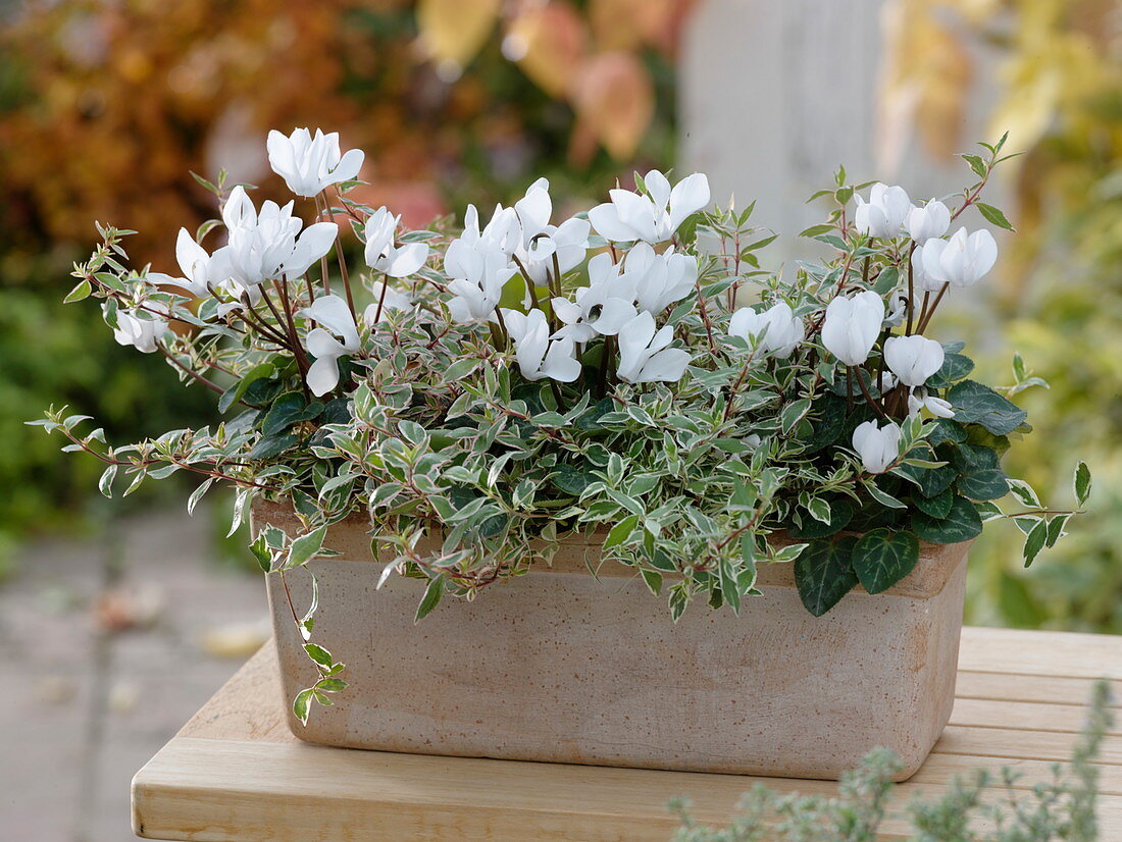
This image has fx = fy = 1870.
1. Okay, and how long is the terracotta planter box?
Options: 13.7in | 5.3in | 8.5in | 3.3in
13.7in
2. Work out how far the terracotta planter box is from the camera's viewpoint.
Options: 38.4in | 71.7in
38.4in
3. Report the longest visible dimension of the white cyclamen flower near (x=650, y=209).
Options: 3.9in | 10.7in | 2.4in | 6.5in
2.4in
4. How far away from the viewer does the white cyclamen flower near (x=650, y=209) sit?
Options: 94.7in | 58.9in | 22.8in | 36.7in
36.7in
